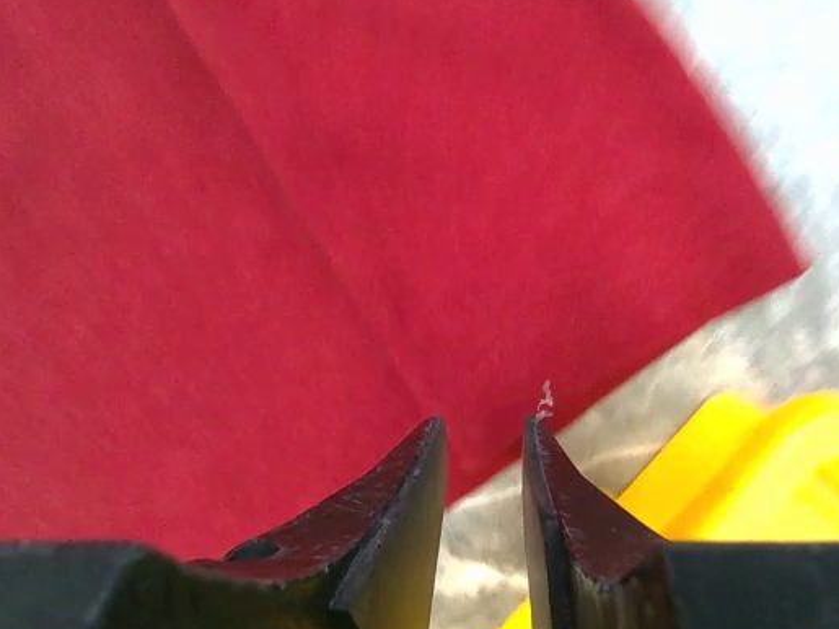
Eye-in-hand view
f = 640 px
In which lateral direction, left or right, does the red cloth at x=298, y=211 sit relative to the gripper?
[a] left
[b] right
[a]

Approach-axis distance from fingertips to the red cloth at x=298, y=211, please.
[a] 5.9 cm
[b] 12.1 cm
[a]

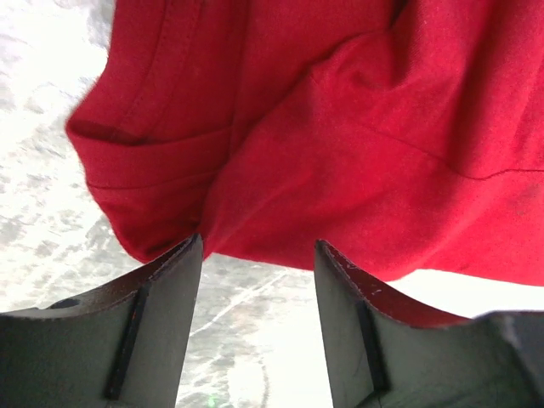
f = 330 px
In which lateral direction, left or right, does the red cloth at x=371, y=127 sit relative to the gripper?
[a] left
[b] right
[b]

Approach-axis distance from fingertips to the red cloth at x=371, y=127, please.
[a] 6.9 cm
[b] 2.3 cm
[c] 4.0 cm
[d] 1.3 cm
[c]

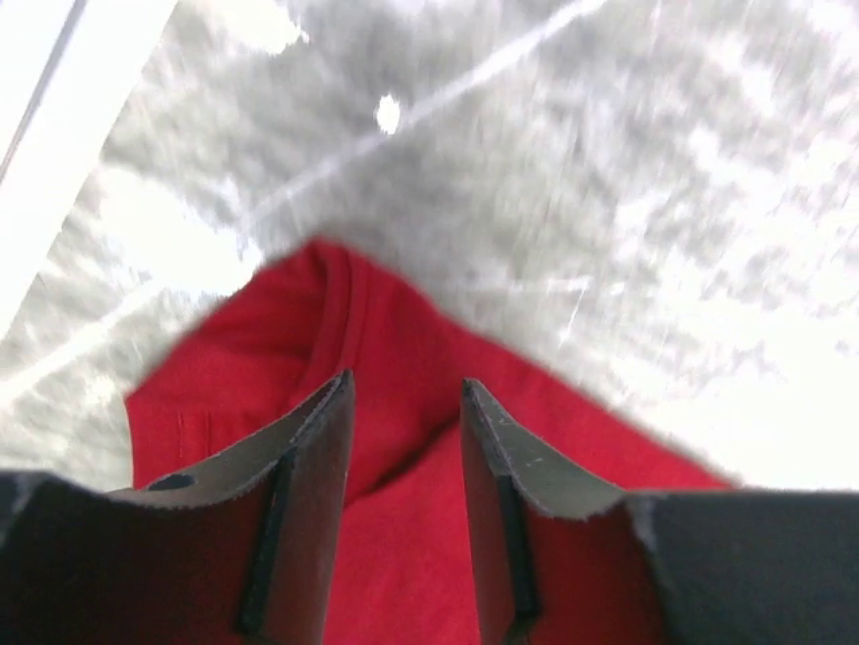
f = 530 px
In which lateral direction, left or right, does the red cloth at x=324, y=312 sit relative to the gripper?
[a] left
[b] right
[a]

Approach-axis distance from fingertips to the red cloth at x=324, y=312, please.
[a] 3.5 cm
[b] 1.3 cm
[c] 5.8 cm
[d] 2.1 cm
[a]

